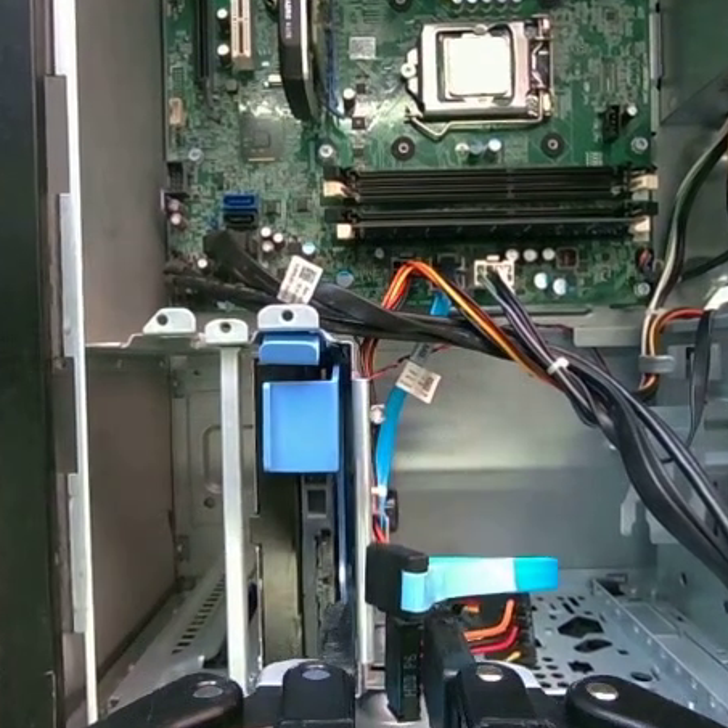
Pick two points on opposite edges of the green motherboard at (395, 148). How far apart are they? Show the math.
Physical span ≈ 24.4 cm
Edges: (166, 148), (651, 148)
Span in pixels = 651 - 166 = 485 px
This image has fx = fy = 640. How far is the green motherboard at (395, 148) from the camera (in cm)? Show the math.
Distance from the camera = focal length × physical span / span in pixels = 640 × 24.4 / 485 = 32.2 cm
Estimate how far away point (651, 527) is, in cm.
28.0
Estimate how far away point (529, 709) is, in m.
0.097
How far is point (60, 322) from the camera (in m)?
0.172
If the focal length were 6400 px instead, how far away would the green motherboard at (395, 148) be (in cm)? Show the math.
Distance from the camera = focal length × physical span / span in pixels = 6400 × 24.4 / 485 = 322.0 cm
